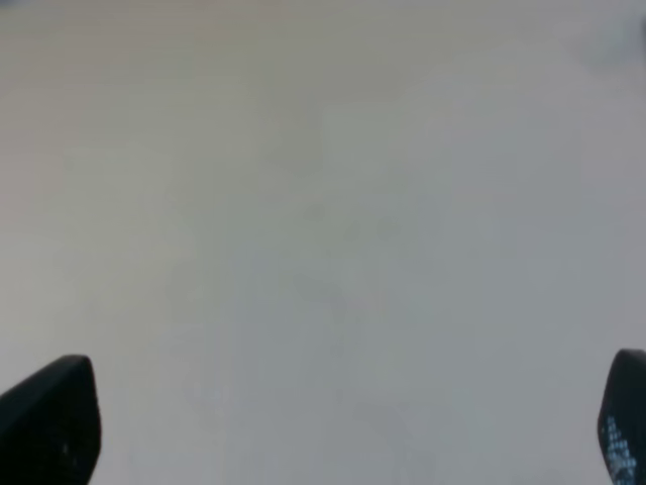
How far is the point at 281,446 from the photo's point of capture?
365mm

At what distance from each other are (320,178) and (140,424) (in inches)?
8.15

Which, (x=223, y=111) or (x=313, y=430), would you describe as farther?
(x=223, y=111)

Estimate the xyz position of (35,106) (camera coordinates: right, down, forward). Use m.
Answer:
(-0.236, -0.109, 0.510)

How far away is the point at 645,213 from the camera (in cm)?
39.9

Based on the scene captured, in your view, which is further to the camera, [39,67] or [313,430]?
[39,67]

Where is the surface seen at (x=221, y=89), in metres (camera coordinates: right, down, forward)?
(-0.082, -0.121, 0.501)

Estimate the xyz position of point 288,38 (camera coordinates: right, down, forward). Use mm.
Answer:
(-28, -167, 516)

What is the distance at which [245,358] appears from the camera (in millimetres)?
396

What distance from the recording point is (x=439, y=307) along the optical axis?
1.290 ft

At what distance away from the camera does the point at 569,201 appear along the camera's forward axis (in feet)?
1.355

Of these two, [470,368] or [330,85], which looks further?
[330,85]

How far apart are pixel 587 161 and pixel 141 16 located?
1.259 ft

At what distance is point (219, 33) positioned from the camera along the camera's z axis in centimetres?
52.4

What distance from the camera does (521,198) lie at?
0.421m

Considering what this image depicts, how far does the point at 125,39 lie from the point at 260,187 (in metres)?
0.194

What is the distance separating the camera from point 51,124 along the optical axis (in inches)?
19.73

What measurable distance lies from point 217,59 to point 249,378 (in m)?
0.271

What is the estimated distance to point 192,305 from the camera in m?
0.419

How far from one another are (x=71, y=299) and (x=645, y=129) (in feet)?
1.365

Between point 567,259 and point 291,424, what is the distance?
0.663 ft
